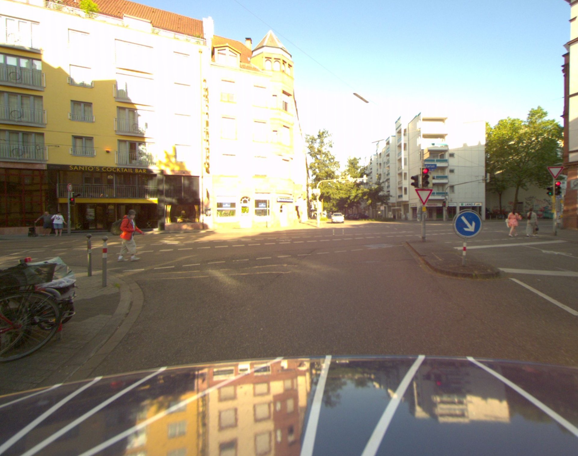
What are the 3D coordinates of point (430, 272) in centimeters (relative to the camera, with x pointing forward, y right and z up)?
(642, 355, -112)

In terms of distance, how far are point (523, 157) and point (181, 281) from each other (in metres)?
66.9

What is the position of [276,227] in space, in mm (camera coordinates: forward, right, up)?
(28852, -1058, 112)

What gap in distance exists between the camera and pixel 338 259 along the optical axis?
914cm

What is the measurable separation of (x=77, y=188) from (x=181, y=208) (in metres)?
7.97

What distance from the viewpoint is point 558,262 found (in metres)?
7.42

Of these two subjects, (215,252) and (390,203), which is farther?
(390,203)

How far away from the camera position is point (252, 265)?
8.73 meters

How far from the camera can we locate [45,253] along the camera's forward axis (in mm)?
12790

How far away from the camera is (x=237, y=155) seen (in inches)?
1079

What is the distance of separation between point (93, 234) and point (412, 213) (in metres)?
45.8

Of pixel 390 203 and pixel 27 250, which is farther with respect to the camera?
pixel 390 203

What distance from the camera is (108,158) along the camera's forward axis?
80.3 ft

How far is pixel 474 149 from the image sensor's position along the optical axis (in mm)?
42757

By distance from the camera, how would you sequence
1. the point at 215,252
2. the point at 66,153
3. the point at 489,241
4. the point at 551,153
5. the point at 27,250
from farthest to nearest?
1. the point at 551,153
2. the point at 66,153
3. the point at 27,250
4. the point at 489,241
5. the point at 215,252

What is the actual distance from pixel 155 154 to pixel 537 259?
1071 inches

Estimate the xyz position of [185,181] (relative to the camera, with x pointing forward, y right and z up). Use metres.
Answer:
(26.54, -9.12, 4.22)

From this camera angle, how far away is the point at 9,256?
1267cm

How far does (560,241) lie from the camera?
12583 millimetres

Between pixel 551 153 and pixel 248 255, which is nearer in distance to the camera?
pixel 248 255

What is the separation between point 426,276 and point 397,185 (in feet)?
166

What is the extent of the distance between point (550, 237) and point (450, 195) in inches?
1248

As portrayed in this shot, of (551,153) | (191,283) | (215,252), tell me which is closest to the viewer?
(191,283)
